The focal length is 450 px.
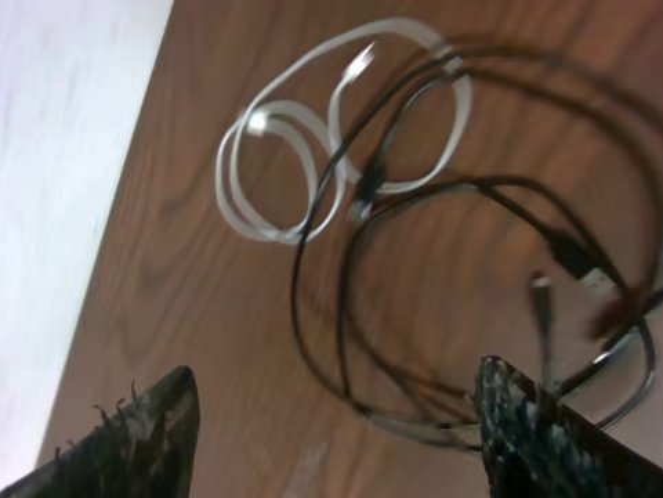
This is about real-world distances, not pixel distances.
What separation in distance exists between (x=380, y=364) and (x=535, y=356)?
10.5 centimetres

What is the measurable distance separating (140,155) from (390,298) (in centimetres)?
28.0

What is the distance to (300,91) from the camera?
0.34 metres

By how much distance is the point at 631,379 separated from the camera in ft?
0.83

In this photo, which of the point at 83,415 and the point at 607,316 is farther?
the point at 83,415

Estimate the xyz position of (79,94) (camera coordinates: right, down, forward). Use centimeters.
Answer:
(-21.0, -12.8, 36.7)

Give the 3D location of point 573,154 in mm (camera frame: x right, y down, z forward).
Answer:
(138, -54, 255)

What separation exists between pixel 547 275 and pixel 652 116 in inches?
3.95

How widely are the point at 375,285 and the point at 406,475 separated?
14.2 centimetres

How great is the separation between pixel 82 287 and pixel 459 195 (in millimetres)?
414

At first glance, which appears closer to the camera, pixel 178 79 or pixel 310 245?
pixel 310 245

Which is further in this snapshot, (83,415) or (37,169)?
(83,415)

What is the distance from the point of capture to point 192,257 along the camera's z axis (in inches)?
16.10

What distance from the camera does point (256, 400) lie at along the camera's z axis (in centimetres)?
39.1

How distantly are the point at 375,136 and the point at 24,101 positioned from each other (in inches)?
10.58

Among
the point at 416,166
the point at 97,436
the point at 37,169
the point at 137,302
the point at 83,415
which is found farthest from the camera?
the point at 83,415

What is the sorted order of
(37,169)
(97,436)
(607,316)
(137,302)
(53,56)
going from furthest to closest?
(137,302)
(37,169)
(53,56)
(607,316)
(97,436)

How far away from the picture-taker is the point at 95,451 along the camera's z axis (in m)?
0.07

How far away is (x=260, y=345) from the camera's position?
382 mm

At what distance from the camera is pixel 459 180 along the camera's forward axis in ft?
0.94

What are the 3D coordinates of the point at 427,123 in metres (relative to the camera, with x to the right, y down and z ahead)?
(0.063, -0.082, 0.293)

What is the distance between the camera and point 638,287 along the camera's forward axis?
248mm

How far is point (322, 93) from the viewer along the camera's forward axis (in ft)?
1.07
